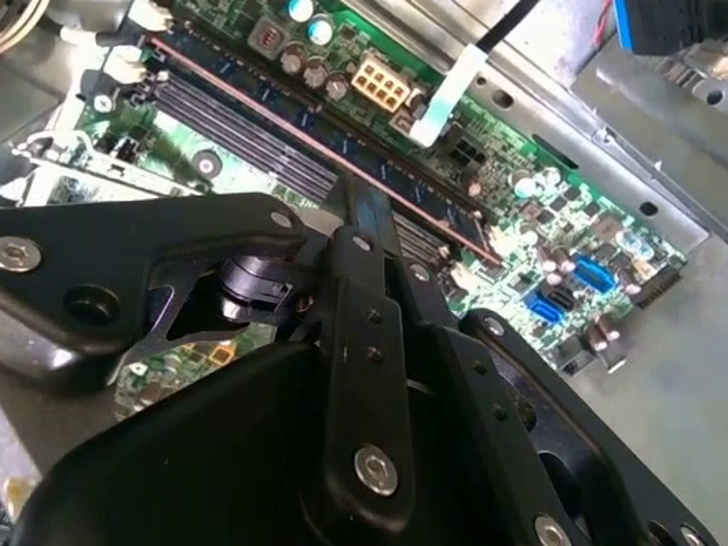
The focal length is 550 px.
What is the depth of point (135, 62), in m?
0.18
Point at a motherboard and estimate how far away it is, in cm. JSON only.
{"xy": [270, 91], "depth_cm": 17.9}
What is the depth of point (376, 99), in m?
0.19
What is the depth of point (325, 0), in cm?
18.2
